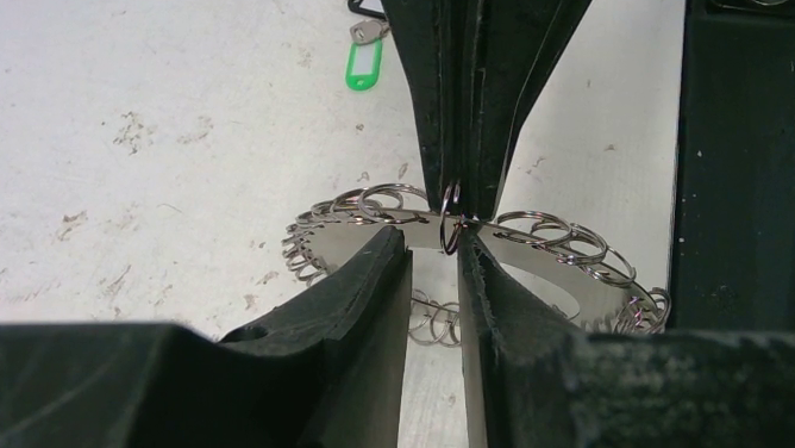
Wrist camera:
What lateral correction lines the TCP up with the green tag at (364, 54), in metres? Return JSON. Use signs: + is right.
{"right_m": -0.056}
If the end effector travels 0.5m straight along where it's pointed, does it stop short of the green tag at (364, 54)? Return JSON.
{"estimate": false}
